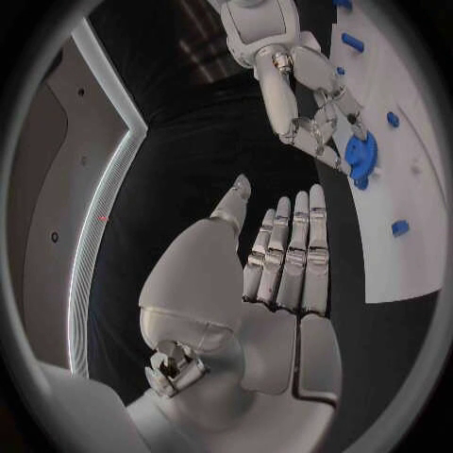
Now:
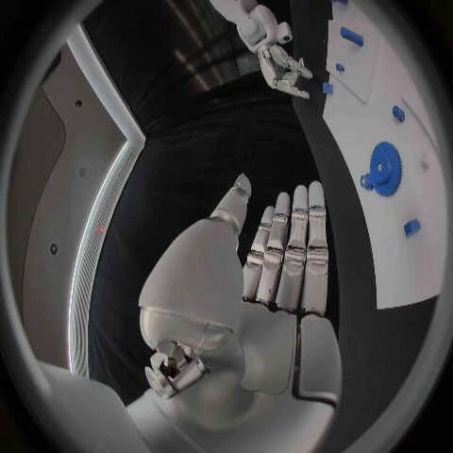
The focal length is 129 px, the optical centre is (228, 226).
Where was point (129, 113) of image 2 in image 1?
[132, 103]
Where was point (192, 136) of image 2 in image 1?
[194, 128]
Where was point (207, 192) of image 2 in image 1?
[208, 184]
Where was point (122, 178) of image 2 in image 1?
[123, 168]
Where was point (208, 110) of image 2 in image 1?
[211, 103]
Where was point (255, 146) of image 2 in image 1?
[257, 141]
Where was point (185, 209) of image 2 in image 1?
[186, 200]
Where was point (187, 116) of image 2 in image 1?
[190, 107]
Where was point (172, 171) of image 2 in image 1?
[173, 162]
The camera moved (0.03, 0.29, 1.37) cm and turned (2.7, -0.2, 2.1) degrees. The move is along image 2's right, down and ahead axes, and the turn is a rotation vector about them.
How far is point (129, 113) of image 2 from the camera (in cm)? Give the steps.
Match in image 1: (132, 103)
Lens distortion: too large to triangulate
Depth by eye ≈ 103.8 cm
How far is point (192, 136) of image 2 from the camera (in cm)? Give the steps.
Match in image 1: (194, 128)
Lens distortion: too large to triangulate
Depth by eye ≈ 107.2 cm
